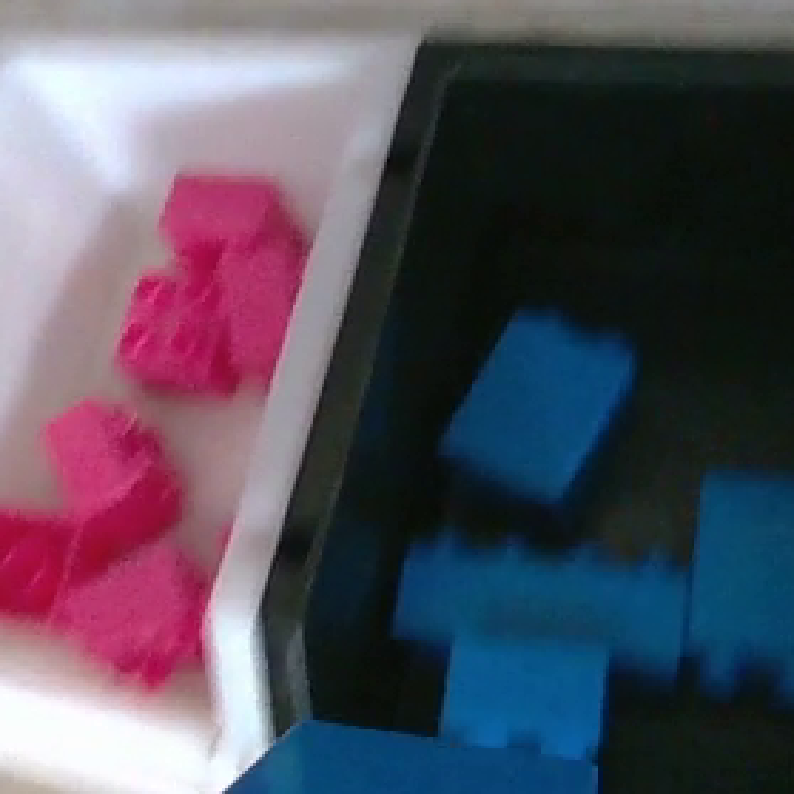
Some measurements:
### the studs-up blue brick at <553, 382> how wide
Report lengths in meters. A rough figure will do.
0.03 meters

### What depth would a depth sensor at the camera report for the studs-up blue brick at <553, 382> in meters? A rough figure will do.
0.26 meters

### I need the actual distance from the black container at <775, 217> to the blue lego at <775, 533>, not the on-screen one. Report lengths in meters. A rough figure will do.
0.08 meters

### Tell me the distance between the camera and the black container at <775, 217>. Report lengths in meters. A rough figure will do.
0.26 meters

